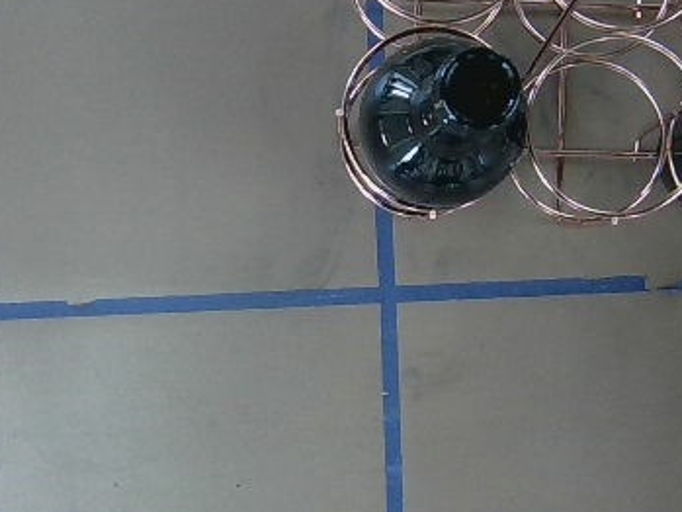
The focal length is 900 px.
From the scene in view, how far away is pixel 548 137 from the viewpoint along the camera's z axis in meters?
0.535

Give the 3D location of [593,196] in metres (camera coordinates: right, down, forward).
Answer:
(0.150, -0.036, 0.536)

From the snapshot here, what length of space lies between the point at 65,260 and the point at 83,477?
0.129 metres

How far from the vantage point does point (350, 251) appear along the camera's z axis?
21.18 inches

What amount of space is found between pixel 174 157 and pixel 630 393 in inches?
12.03

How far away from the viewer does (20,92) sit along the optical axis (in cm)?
54.0

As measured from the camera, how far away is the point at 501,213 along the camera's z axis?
53.7 centimetres

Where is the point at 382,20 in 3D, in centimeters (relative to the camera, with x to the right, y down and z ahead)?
(2.4, -14.0, 53.8)

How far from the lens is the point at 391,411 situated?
0.538 m

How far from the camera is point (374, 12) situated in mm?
538

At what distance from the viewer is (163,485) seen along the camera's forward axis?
0.540 m

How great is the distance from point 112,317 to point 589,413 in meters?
0.289

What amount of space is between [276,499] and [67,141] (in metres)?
0.246

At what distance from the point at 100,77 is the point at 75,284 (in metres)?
0.124

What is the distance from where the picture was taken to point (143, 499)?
540 mm

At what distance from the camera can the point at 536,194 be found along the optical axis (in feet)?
1.763

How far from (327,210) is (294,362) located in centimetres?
9.3

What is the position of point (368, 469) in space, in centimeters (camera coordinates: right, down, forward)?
(1.6, 12.7, 53.8)
